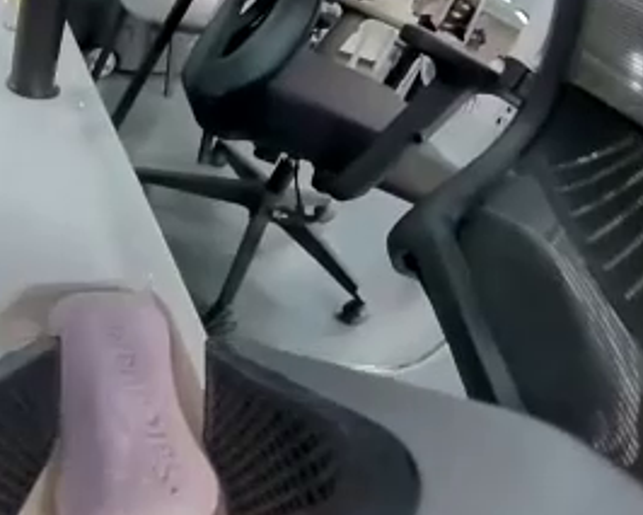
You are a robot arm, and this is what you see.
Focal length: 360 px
### i need the depth for point 85,180
19.0 centimeters

### i need the depth for point 107,342
11.7 centimeters

### i need the depth for point 240,80
47.8 centimeters

